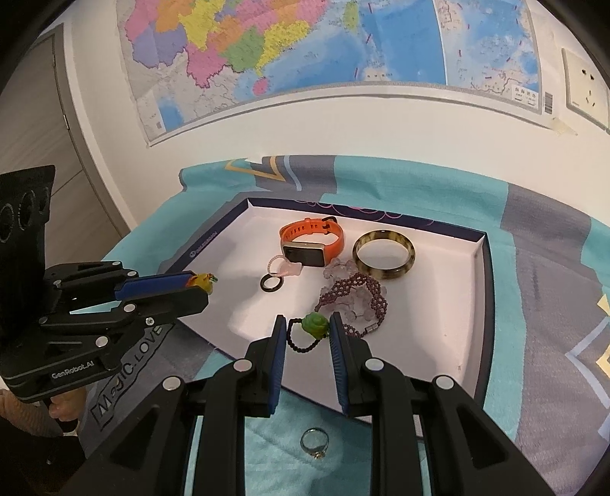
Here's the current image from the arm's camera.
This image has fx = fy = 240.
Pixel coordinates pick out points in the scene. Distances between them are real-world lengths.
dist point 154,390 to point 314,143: 36.6cm
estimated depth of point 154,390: 5.9cm
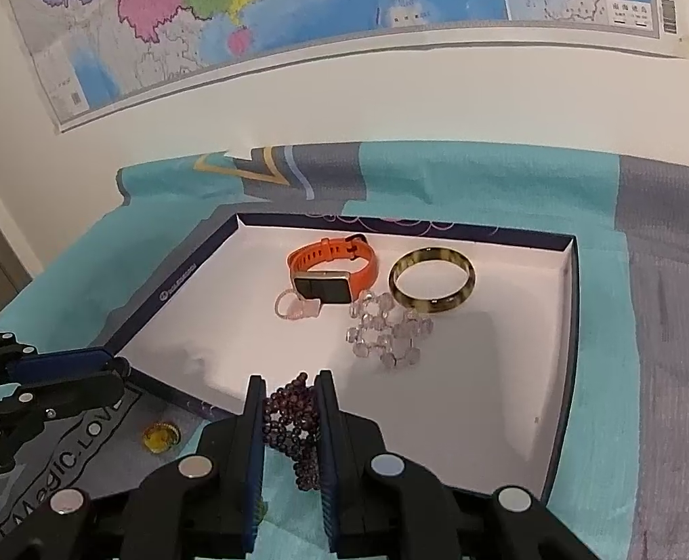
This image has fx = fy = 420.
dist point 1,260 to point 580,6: 163.4cm
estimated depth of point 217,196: 51.9cm
